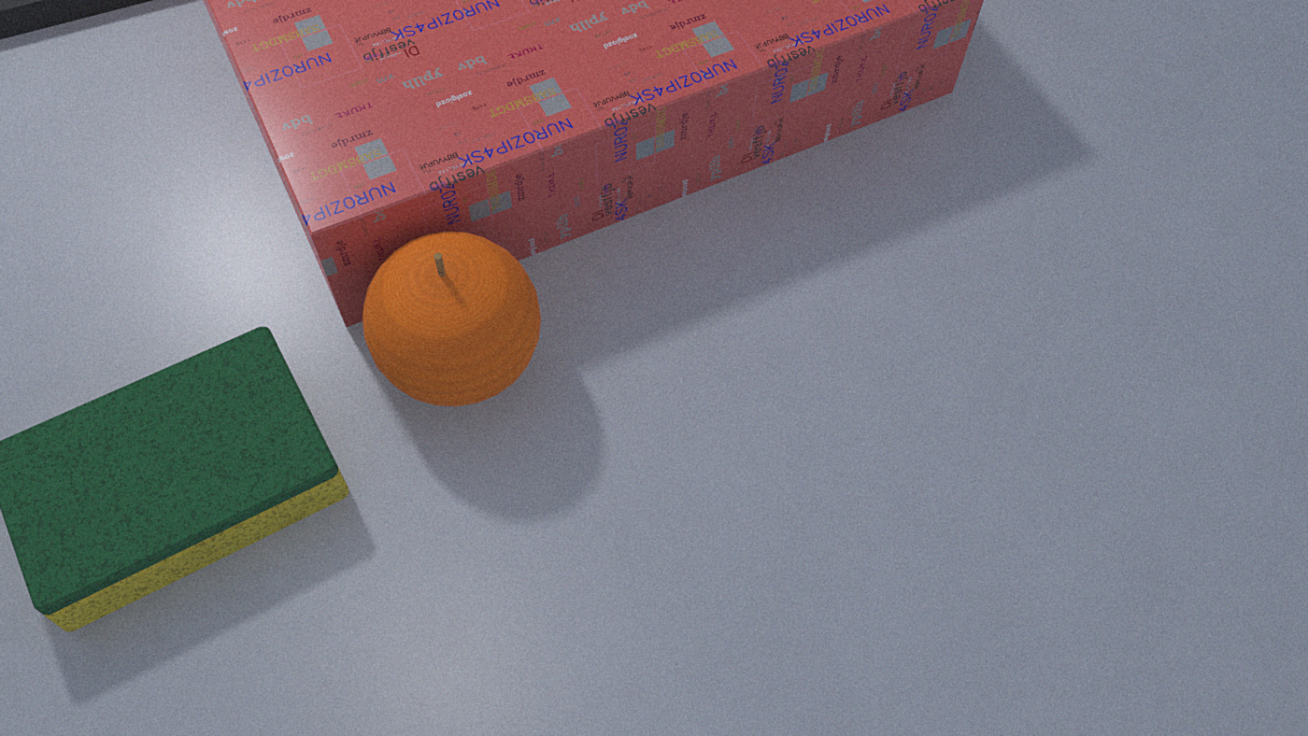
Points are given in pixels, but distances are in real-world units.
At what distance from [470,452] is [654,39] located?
166mm

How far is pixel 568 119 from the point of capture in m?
0.422

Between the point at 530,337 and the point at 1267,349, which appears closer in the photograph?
the point at 530,337

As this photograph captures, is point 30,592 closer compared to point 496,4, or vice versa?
point 30,592

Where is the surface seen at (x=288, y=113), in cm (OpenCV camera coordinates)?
(-12.9, -9.0, 42.0)

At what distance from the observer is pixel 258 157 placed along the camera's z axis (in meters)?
0.486

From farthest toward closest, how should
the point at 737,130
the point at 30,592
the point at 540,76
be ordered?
the point at 737,130, the point at 540,76, the point at 30,592

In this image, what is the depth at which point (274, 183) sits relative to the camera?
18.86 inches

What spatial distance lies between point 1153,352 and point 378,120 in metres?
0.297

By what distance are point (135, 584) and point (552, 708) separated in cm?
13.9

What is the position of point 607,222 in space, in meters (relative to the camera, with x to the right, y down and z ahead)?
(-0.018, -0.057, 0.469)

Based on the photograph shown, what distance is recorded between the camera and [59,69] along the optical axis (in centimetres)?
50.7

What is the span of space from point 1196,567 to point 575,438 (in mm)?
217

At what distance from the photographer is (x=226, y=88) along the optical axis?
1.652 feet

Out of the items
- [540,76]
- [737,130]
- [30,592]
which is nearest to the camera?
[30,592]

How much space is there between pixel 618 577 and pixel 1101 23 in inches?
13.23

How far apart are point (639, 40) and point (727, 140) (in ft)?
0.169

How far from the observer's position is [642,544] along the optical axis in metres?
0.406

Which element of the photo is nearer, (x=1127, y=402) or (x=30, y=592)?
(x=30, y=592)

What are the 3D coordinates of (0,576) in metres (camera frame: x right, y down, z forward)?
(-0.216, 0.069, 0.396)

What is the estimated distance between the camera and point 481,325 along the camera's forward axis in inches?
15.34

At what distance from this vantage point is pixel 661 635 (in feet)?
1.281

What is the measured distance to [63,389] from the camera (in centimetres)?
43.1
